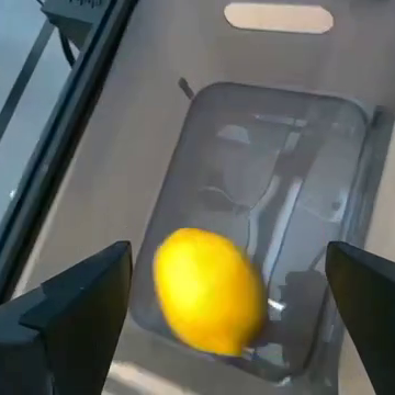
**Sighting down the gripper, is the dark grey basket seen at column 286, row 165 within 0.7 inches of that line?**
No.

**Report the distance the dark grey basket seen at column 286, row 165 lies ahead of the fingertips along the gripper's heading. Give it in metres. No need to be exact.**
0.11 metres more.

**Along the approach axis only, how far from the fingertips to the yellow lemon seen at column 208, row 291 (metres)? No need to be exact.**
The yellow lemon seen at column 208, row 291 is 0.03 metres ahead.

